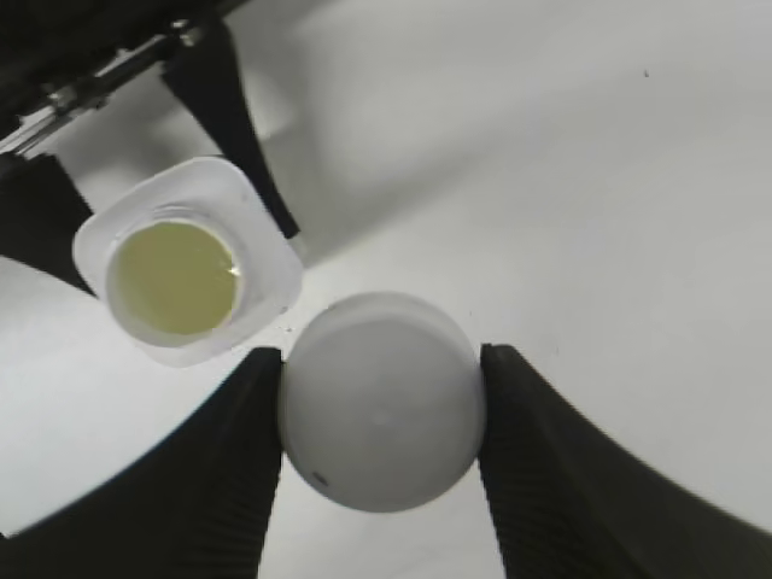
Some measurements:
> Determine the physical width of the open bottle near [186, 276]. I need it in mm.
55 mm
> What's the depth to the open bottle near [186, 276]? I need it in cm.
16.0 cm
